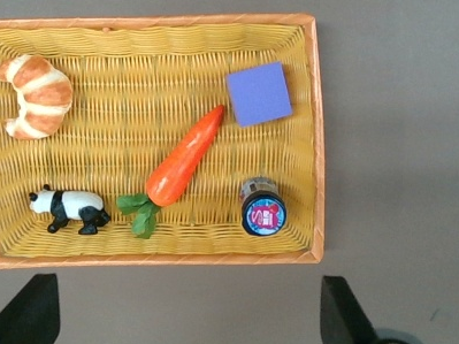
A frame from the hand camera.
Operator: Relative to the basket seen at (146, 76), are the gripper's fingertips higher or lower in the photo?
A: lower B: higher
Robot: A
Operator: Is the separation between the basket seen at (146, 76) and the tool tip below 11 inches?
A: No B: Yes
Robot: A
